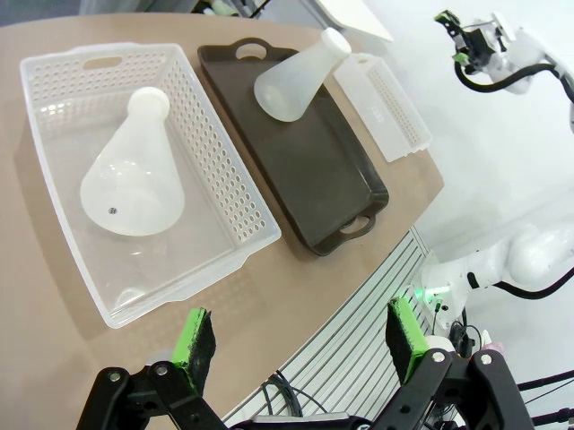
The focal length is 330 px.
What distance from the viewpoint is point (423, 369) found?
0.278ft

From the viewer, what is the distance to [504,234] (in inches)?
56.74

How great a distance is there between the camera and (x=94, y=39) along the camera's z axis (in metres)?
0.368

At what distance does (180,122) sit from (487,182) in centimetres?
153.9

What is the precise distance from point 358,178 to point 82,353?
56.1 cm

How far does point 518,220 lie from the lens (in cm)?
136.6

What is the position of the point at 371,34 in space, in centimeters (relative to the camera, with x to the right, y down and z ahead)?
(36.8, -80.4, 121.7)

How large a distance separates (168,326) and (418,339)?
0.286 m

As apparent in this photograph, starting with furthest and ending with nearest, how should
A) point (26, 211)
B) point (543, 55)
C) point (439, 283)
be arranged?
point (439, 283)
point (543, 55)
point (26, 211)

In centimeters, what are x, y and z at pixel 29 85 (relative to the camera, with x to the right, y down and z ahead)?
(-27.7, -14.5, 24.7)

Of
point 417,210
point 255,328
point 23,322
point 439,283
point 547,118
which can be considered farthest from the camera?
point 547,118

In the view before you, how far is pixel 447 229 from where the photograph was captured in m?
1.650

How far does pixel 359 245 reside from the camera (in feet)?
1.886

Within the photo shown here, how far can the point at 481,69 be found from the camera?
0.574 m

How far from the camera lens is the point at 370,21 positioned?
4.254 feet

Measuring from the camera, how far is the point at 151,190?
278mm

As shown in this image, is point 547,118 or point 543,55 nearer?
point 543,55

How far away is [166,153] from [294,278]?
0.245 meters

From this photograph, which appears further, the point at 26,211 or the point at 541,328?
the point at 541,328

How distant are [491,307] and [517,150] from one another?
84.9cm

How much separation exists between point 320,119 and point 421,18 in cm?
120.1

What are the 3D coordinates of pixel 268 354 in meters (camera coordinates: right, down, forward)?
(-0.023, 0.169, 0.384)

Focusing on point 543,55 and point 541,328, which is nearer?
point 543,55
